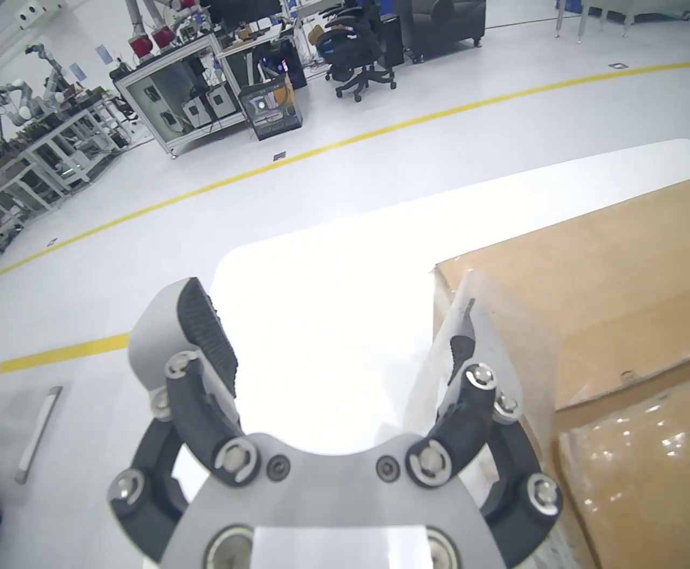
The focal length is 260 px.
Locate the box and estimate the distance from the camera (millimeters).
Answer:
[592, 269], 163 millimeters

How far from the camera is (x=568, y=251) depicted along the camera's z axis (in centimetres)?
17.4

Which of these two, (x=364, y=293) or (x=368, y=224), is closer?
(x=364, y=293)

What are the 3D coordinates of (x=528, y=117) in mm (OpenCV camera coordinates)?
(1299, -1145, 1638)

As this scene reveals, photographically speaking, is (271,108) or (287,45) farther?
(287,45)

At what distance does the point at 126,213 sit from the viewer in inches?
93.07

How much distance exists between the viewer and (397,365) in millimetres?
326

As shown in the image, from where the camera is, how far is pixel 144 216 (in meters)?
2.218

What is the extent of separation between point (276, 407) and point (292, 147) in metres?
2.346

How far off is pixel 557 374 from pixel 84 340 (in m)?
2.131

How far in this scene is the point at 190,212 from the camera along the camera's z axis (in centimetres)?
201.5

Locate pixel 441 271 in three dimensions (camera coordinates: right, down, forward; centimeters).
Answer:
(8.1, -1.2, 19.5)

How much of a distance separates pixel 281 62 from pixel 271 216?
2.704 m

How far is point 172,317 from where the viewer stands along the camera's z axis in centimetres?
8.6

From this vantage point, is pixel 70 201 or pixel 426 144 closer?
pixel 426 144

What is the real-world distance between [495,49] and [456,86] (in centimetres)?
99.4

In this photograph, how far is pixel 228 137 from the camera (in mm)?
2801

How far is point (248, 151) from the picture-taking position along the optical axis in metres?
2.420
